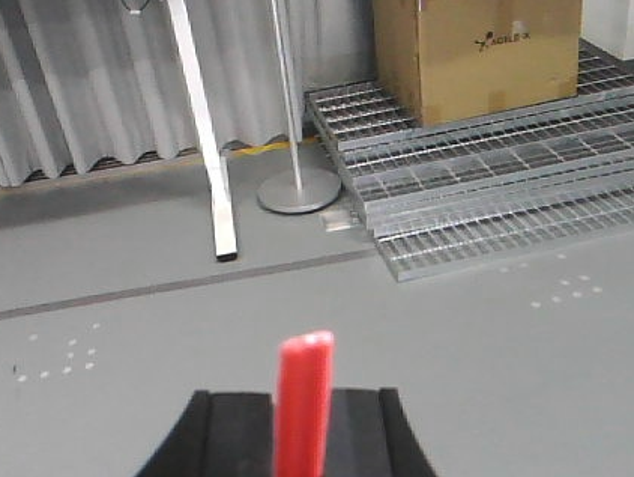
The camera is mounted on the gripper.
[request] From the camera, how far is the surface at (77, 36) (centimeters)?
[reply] 236.6 cm.
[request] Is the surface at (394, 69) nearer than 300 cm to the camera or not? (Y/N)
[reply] Y.
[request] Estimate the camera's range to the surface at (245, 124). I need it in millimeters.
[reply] 2633 mm.
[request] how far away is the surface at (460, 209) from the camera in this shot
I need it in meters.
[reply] 2.048 m.
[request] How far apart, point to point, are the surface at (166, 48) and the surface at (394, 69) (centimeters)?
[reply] 75.1 cm.
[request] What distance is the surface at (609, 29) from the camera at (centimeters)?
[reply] 273.8 cm.
